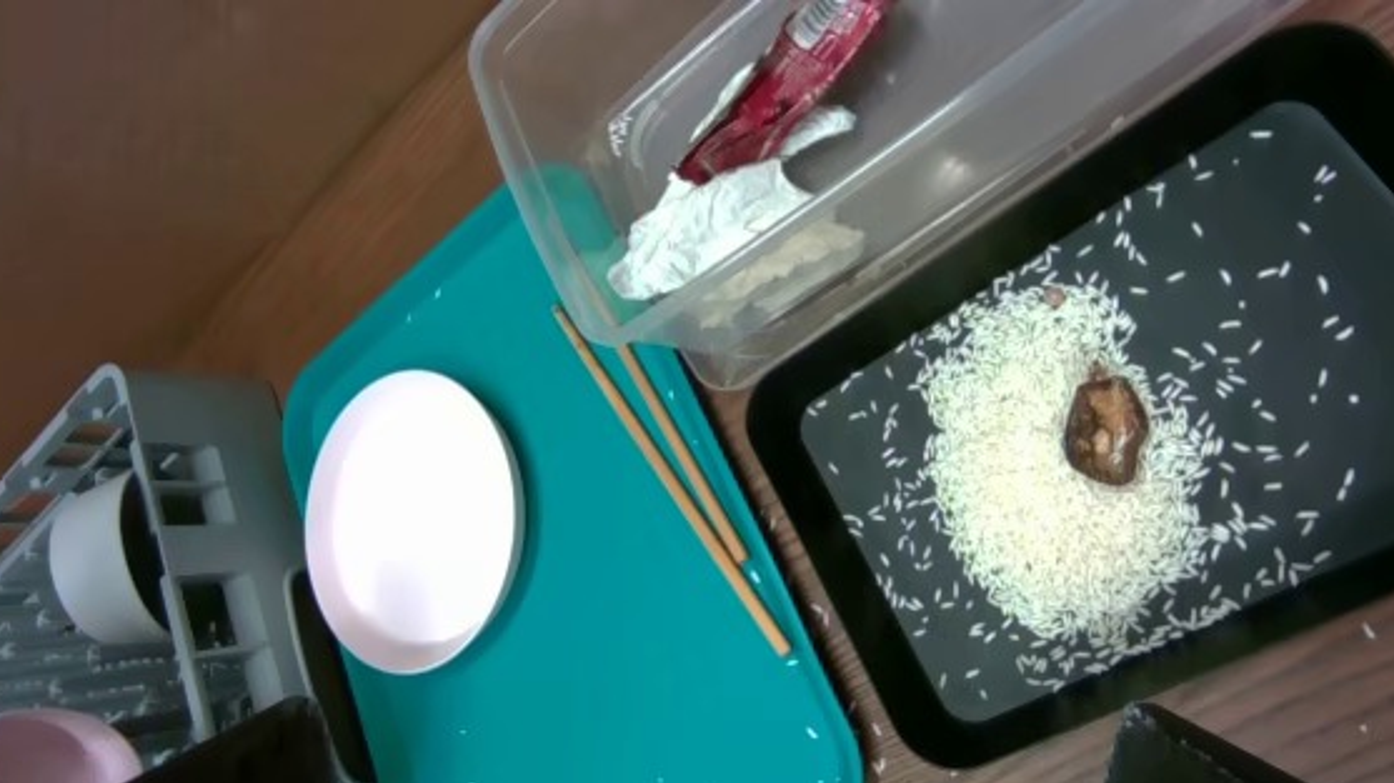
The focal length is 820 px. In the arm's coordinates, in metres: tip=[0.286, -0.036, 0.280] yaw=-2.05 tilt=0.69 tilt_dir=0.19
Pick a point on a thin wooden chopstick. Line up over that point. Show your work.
Thin wooden chopstick: at (777, 636)
Going straight down, the gripper lands at: (1019, 585)
Gap right in the picture ≈ -0.111 m
Gap up in the picture ≈ -0.029 m
Picture right, in the arm's axes = (cos(yaw), sin(yaw)) = (cos(-2.05), sin(-2.05)) = (-0.461, -0.887)
Picture up, in the arm's axes = (-sin(yaw), cos(yaw)) = (0.887, -0.461)
Move = gap right × picture right + gap up × picture up = -0.111 × (-0.461, -0.887) + (-0.029) × (0.887, -0.461) = (0.025, 0.112) m
Goal = tip + move = (0.286, -0.036) + (0.025, 0.112) = (0.311, 0.076) m
Length of the move = √(0.025² + 0.112²) = 0.115 m
Lined up before moving (within 0.02 m)? 0.115 ≥ 0.02, so no
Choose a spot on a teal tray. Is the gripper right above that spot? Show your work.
Teal tray: at (619, 761)
Going straight down, the gripper lands at: (1019, 585)
Gap right in the picture ≈ -0.204 m
Gap up in the picture ≈ -0.102 m
Picture right, in the arm's axes = (cos(yaw), sin(yaw)) = (cos(-2.05), sin(-2.05)) = (-0.461, -0.887)
Picture up, in the arm's axes = (-sin(yaw), cos(yaw)) = (0.887, -0.461)
Move = gap right × picture right + gap up × picture up = -0.204 × (-0.461, -0.887) + (-0.102) × (0.887, -0.461) = (0.004, 0.228) m
Goal = tip + move = (0.286, -0.036) + (0.004, 0.228) = (0.290, 0.192) m
Length of the move = √(0.004² + 0.228²) = 0.228 m
Lined up (within 0.02 m)? 0.228 ≥ 0.02, so no
